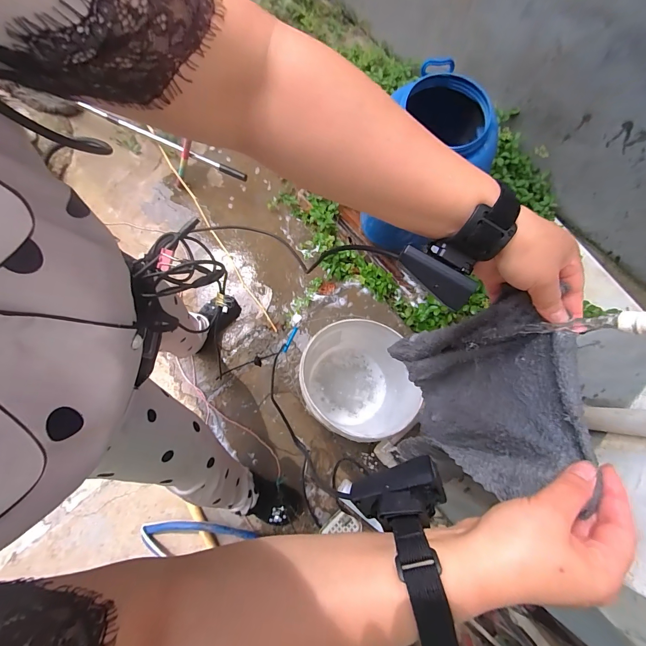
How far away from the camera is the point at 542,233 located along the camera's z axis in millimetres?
255

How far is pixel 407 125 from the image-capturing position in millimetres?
238

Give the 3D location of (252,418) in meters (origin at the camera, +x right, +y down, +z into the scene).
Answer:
(-0.241, 0.323, 1.125)

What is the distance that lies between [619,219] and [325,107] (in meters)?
1.568

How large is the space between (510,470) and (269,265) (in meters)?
1.171

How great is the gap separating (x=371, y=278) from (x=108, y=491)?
114.3 centimetres

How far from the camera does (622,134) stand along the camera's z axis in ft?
3.407

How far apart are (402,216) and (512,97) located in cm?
134.5

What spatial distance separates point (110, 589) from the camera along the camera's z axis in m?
0.204

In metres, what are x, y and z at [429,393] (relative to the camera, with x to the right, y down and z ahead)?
(0.176, 0.116, 0.547)

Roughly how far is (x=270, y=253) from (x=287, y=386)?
0.542 metres

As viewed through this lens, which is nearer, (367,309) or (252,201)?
(367,309)

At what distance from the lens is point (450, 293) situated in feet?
0.942

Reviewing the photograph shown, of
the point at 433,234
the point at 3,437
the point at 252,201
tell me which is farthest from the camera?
the point at 252,201

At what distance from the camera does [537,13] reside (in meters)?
1.014

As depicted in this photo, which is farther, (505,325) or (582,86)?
(582,86)

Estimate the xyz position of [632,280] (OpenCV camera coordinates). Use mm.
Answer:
(1201, -165, 1289)

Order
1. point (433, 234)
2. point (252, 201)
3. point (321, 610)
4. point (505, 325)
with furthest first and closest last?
point (252, 201) > point (505, 325) > point (433, 234) > point (321, 610)

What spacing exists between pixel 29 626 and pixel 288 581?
136 mm

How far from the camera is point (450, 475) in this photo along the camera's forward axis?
1.770 feet

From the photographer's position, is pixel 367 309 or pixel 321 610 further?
pixel 367 309

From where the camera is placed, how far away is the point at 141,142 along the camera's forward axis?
4.805 ft

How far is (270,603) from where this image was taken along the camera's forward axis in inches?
8.24
